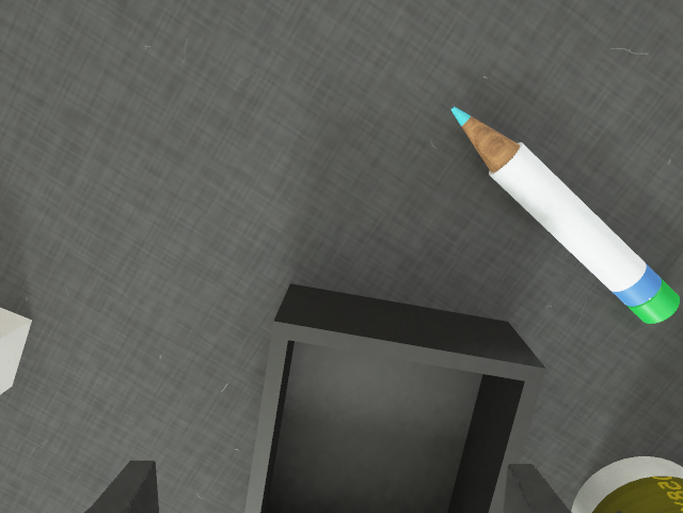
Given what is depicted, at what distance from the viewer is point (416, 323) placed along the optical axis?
214mm

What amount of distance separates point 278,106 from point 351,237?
0.065 metres

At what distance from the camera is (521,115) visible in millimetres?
218

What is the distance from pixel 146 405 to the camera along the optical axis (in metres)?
0.254

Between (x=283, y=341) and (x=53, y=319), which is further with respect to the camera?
(x=53, y=319)

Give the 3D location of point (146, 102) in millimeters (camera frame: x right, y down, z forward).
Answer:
(-83, -66, 221)

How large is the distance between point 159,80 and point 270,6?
0.182 ft

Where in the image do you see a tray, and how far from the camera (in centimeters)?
(388, 408), 24.7 centimeters

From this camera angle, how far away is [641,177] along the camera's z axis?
222 mm

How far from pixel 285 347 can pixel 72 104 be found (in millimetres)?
140

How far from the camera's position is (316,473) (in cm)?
25.6

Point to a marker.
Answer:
[571, 222]

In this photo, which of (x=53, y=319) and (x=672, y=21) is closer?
(x=672, y=21)

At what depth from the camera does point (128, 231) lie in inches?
9.22

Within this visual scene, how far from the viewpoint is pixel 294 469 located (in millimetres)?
256

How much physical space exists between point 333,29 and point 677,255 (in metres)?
0.178

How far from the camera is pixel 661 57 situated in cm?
21.1

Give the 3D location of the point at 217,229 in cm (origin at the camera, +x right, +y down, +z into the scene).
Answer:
(-5.6, -1.2, 23.3)
